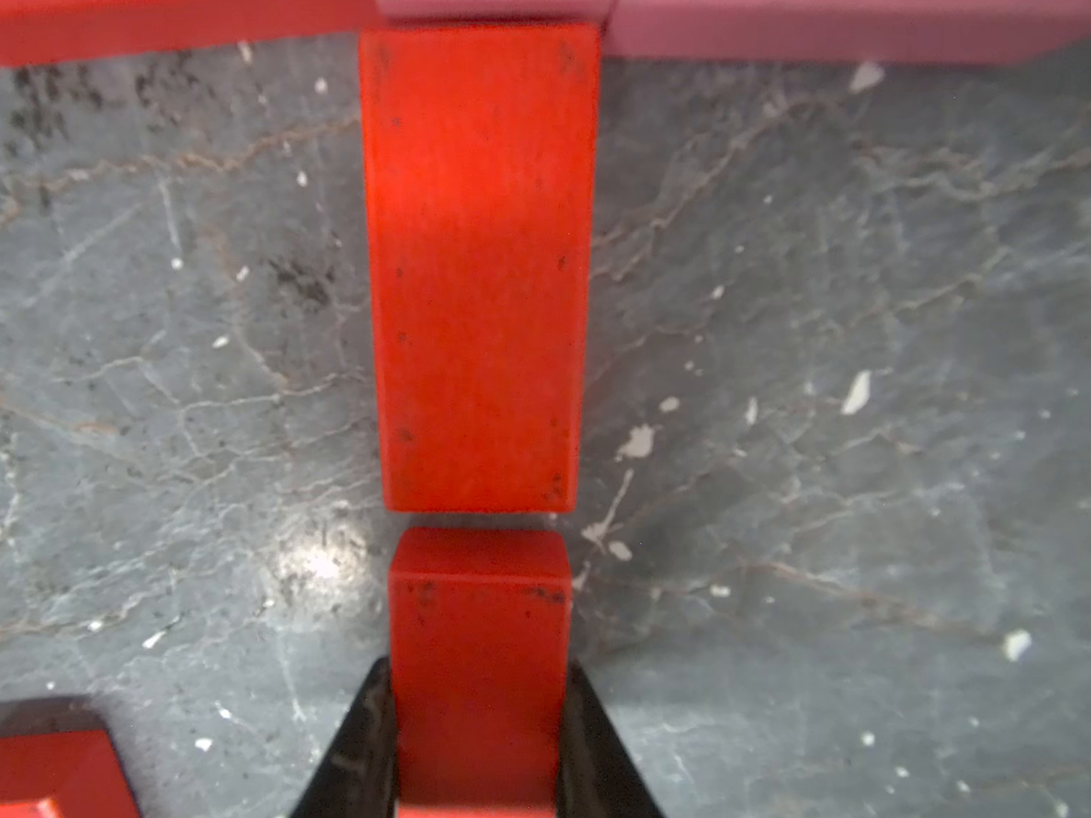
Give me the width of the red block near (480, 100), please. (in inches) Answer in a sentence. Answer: The real-world width of the red block near (480, 100) is close to 1.2 inches.
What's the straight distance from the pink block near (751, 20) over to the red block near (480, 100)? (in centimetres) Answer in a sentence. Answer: Measured point to point, the pink block near (751, 20) and the red block near (480, 100) are 3.5 centimetres apart.
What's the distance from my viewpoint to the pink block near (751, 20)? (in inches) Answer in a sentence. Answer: Looking through the camera, the pink block near (751, 20) is about 2.4 inches away.
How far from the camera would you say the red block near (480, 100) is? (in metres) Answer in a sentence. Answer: Measured from the camera, the red block near (480, 100) is 0.060 metres away.
